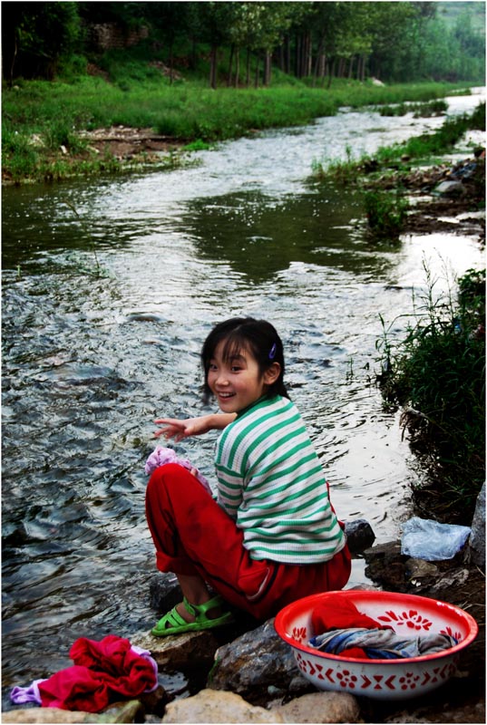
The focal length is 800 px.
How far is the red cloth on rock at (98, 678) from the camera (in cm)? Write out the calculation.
Edges: (38, 686), (157, 675)
Real span ≈ 36.8 cm
Apparent span = √((157 - 38)² + (686 - 675)²) = 120 px
Depth = focal length × real span / apparent span = 800 × 36.8 / 120 = 245.3 cm
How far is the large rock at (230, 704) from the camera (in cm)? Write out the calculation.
Edges: (161, 720), (283, 720)
Real span ≈ 36.0 cm
Apparent span = 283 - 161 = 122 px
Depth = focal length × real span / apparent span = 800 × 36.0 / 122 = 236.1 cm
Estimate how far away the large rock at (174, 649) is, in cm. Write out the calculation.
Edges: (132, 643), (218, 643)
Real span ≈ 31.0 cm
Apparent span = 218 - 132 = 86 px
Depth = focal length × real span / apparent span = 800 × 31.0 / 86 = 288.4 cm
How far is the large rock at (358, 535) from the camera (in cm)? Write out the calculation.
Edges: (360, 519), (360, 554)
Real span ≈ 16.3 cm
Apparent span = 554 - 519 = 35 px
Depth = focal length × real span / apparent span = 800 × 16.3 / 35 = 372.6 cm
